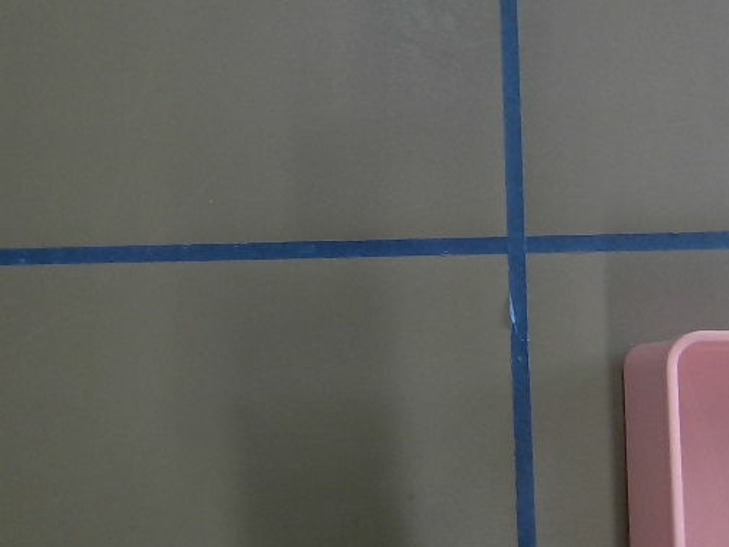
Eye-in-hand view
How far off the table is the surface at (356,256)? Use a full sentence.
Measured up from the table, the surface at (356,256) is at 0 millimeters.

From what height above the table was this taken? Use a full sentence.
The lens's height over the table is 383 millimeters.

